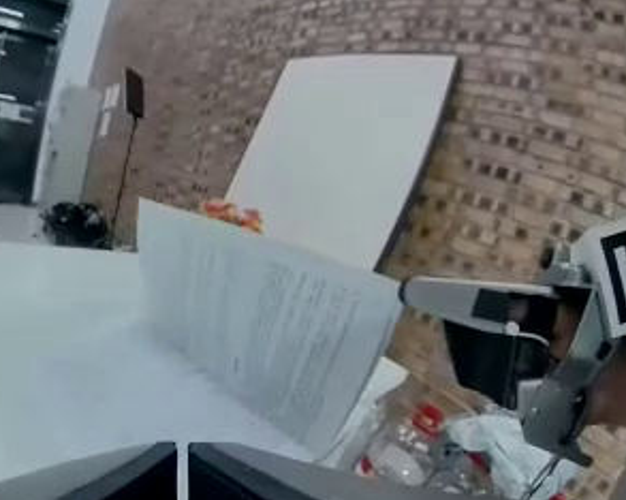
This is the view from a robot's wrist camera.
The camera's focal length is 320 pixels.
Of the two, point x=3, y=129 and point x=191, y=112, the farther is point x=3, y=129.
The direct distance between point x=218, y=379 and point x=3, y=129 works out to five hundred twenty-five centimetres.
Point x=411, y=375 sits one hundred thirty-one centimetres from the camera.
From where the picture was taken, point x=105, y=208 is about three hundred two centimetres away.
